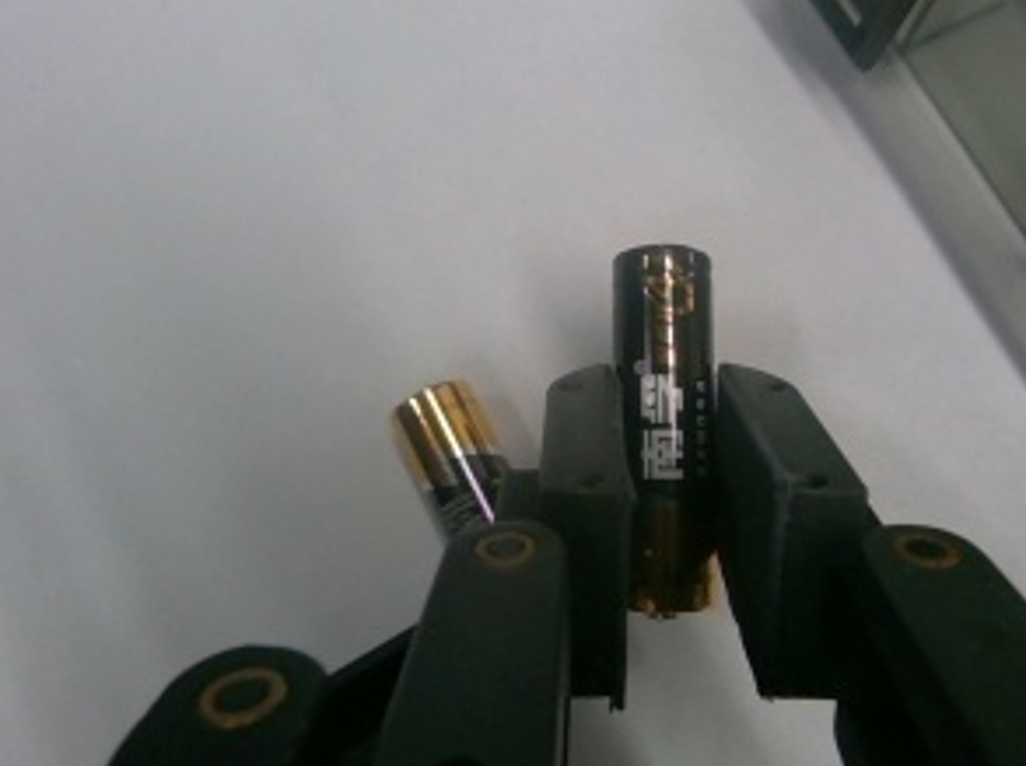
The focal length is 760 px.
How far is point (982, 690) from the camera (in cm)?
5.4
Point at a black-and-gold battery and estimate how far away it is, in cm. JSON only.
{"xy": [663, 313], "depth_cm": 9.7}
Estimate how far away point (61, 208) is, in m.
0.143
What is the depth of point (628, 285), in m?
0.100
